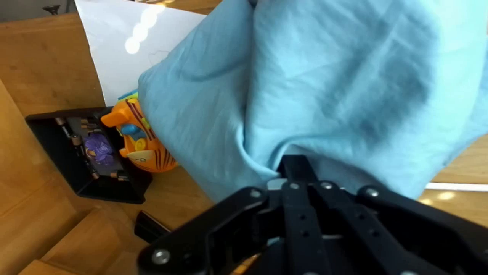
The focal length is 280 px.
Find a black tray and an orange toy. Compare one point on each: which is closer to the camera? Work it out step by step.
Black tray: pixel (57, 152), depth ~ 49.1 cm
Orange toy: pixel (152, 156), depth ~ 37.4 cm
Depths: 37.4 < 49.1
Closer: orange toy
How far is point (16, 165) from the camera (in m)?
0.541
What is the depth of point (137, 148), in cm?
37.9
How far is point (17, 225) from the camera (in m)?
0.541
